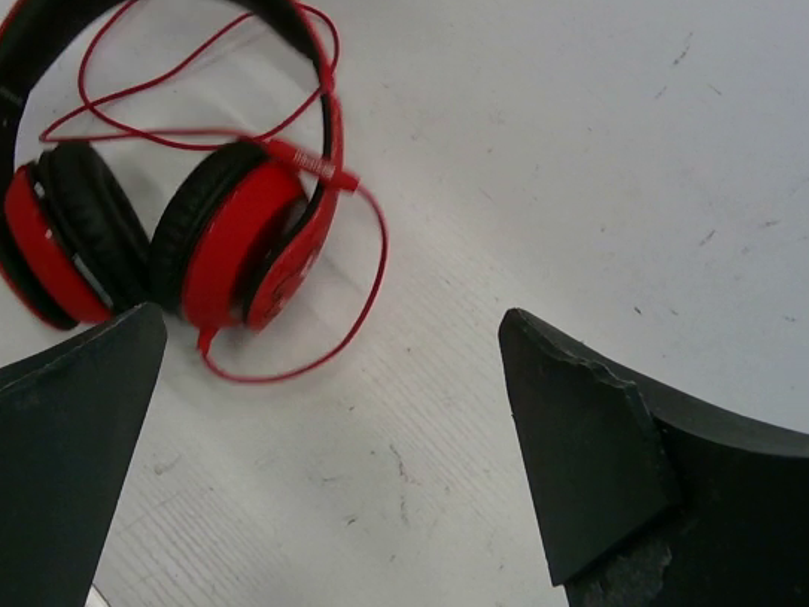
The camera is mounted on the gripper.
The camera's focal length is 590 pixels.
Which of the black inner headband or the ear cup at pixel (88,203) sits with a smaller gap to the image's upper border? the black inner headband
If you read the photo like a line of English text, does the black inner headband come before or after the middle? before
